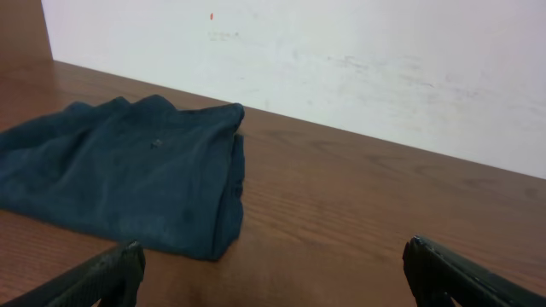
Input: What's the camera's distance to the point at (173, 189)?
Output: 28.9 centimetres
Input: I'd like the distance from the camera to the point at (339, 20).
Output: 51.7 centimetres
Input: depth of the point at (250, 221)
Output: 33.3 centimetres
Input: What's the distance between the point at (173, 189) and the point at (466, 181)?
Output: 54.1 centimetres
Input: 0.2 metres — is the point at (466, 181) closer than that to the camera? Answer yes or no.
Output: No
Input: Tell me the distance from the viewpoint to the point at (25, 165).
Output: 27.8 centimetres
